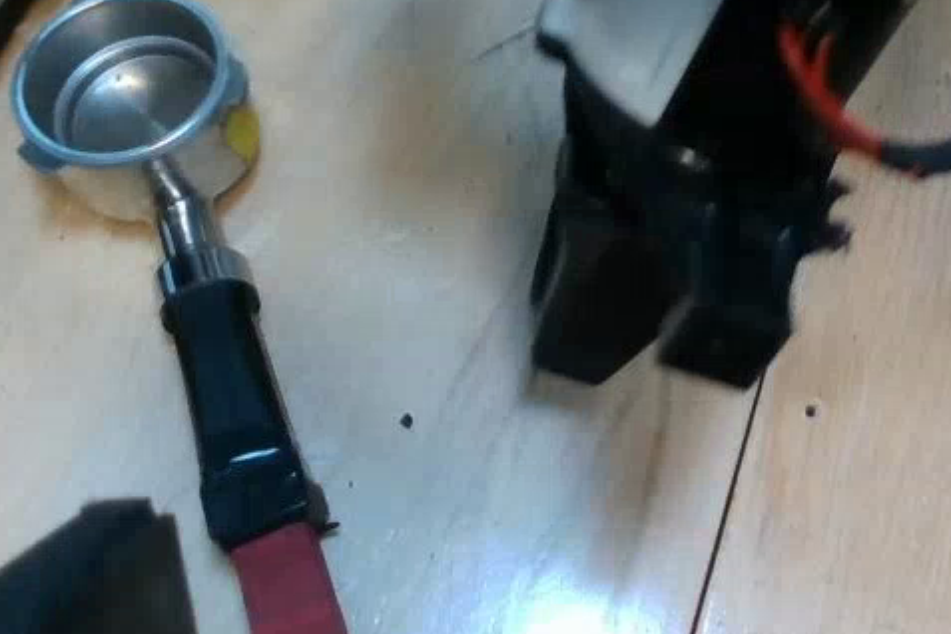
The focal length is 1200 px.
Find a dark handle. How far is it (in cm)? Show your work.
Position in the image: (256, 491)
Endpoints: (200, 286), (269, 532)
Apparent span = √((269 - 200)² + (532 - 286)²) = 255 px
Physical span ≈ 7.0 cm
Distance = focal length × physical span / apparent span = 1200 × 7.0 / 255 = 32.9 cm
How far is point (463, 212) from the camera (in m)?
0.37
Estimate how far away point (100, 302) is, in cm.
34.6
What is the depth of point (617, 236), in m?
0.26
